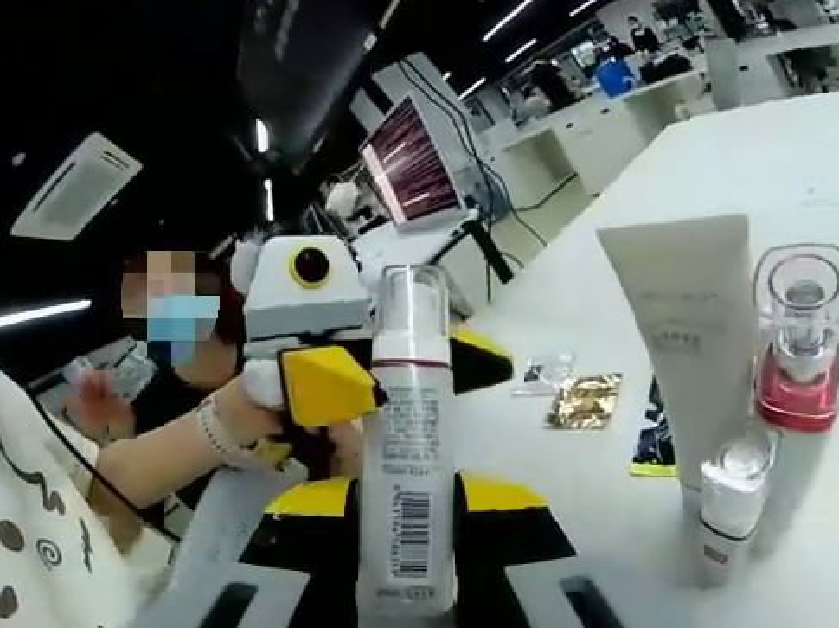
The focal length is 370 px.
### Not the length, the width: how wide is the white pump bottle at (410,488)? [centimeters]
The white pump bottle at (410,488): about 2.7 centimeters.

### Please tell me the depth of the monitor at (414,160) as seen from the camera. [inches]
Depth: 25.3 inches.

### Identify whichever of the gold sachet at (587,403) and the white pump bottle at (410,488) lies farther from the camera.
The more distant is the gold sachet.

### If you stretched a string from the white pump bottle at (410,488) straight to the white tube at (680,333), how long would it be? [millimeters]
Best guess: 109 millimeters.

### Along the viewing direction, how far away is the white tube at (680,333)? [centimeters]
That's 10.7 centimeters.

